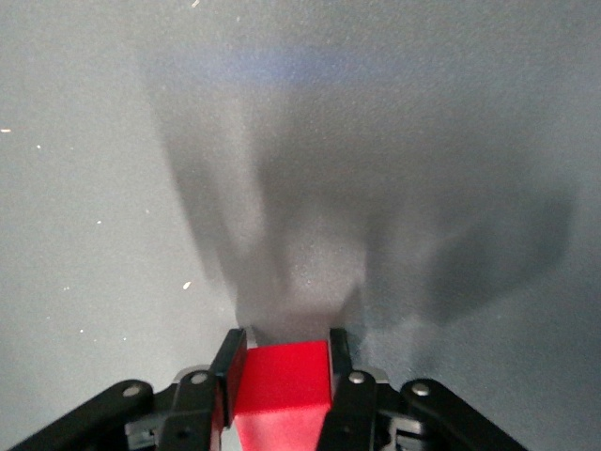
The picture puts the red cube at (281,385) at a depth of 12.8 cm.
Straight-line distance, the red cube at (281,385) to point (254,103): 9.7 cm.
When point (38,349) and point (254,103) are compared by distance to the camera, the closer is point (254,103).
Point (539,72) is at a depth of 10.4 cm.
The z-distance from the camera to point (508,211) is 12.2 cm.
